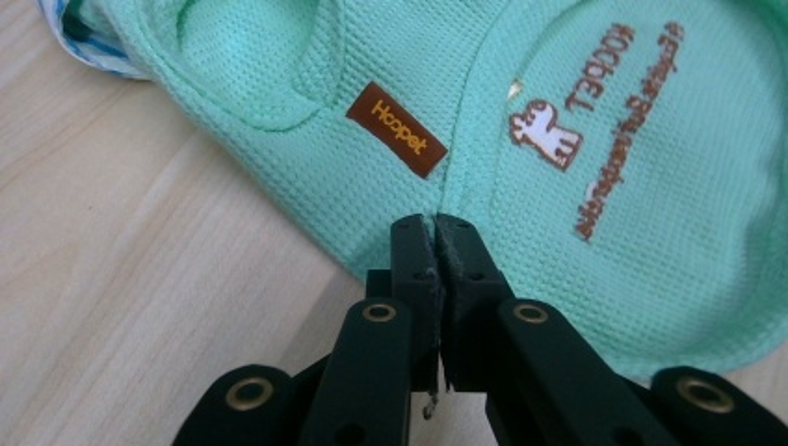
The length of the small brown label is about 1.1 in.
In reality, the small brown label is 0.4 in wide.
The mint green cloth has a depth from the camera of 4.9 in.
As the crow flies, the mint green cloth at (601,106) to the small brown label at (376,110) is 2.8 in.
